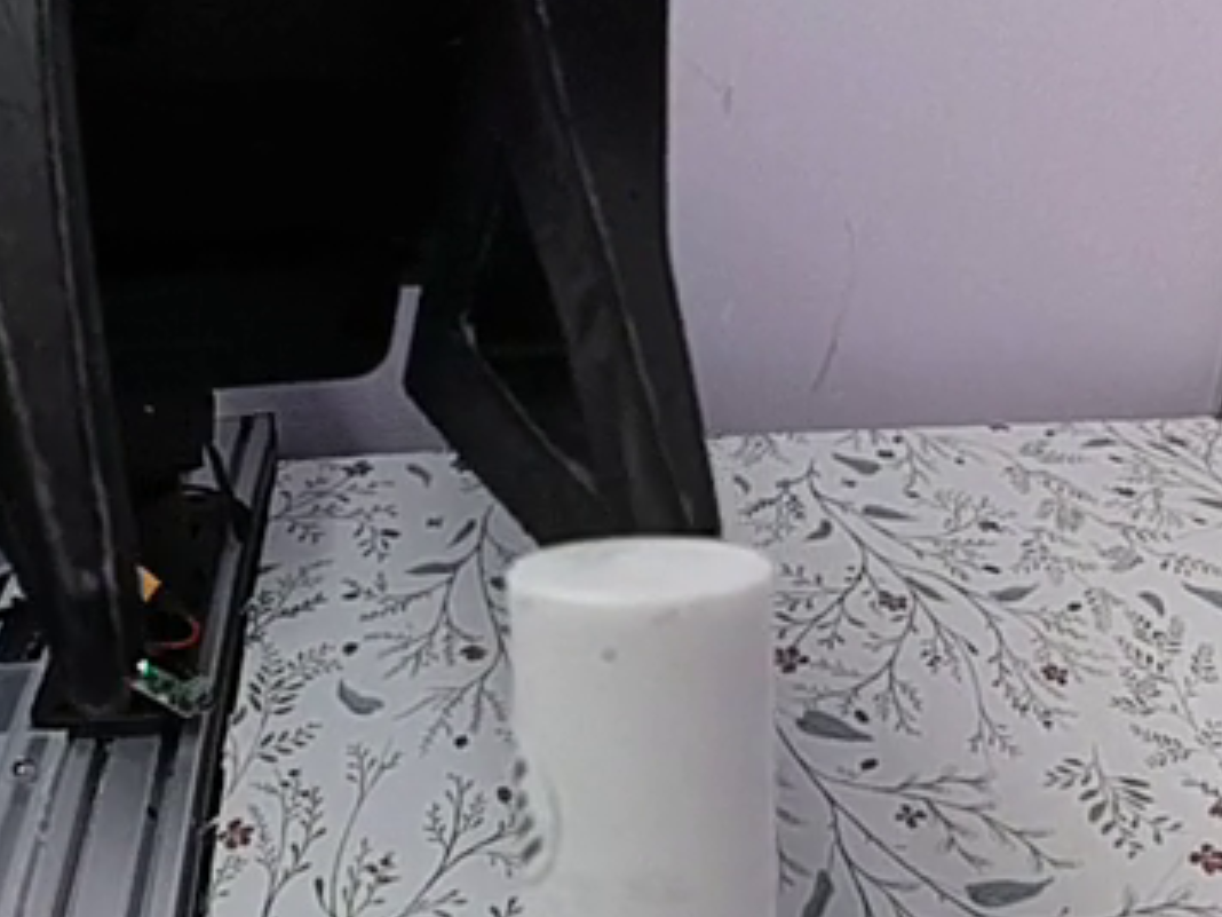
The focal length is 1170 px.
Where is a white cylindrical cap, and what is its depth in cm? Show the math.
Location: (643, 640)
Edges: (535, 811), (772, 805)
Span in pixels = √((772 - 535)² + (811 - 805)²) = 237 px
Physical span ≈ 1.3 cm
Depth = focal length × physical span / span in pixels = 1170 × 1.3 / 237 = 6.4 cm
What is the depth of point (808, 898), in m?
0.40
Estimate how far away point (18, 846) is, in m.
0.39
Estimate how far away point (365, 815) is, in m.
0.43
